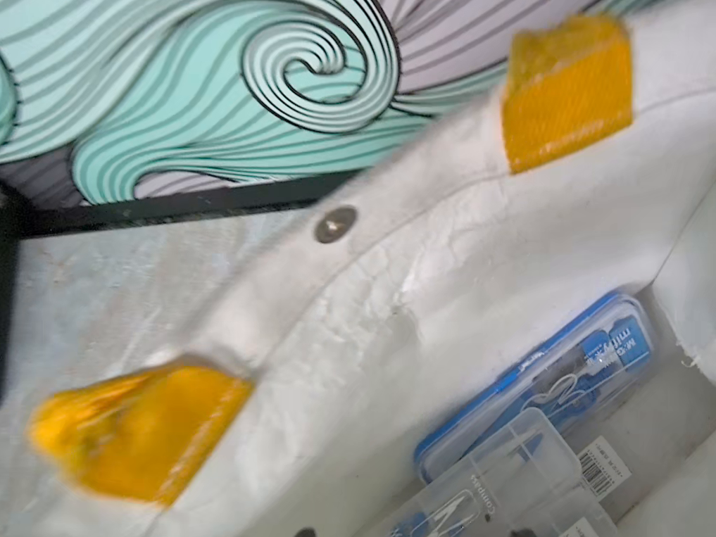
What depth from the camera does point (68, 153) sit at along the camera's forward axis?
437 millimetres

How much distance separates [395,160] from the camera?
13.6 centimetres

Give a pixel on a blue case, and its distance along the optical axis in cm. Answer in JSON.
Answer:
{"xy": [580, 367], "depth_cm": 25.4}

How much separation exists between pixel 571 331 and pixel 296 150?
0.260 m

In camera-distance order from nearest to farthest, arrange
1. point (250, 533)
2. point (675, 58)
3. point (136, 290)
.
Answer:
point (675, 58) < point (250, 533) < point (136, 290)

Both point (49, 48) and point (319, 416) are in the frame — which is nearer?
point (319, 416)

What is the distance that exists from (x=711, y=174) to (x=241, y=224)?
0.340 m

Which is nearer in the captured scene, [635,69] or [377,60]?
[635,69]

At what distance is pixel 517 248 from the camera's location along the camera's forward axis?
179mm

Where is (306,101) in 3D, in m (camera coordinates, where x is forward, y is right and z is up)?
(0.366, -0.036, 0.116)

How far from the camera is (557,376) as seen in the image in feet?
0.831

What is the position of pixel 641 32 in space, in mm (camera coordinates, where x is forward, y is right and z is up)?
(124, 77, 60)

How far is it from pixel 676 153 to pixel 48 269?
0.496 meters

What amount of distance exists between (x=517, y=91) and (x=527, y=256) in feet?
0.254

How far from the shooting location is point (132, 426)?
0.130 meters

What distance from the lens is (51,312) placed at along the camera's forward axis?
17.32 inches

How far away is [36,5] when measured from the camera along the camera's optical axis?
1.051ft

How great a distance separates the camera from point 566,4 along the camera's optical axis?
0.918 feet
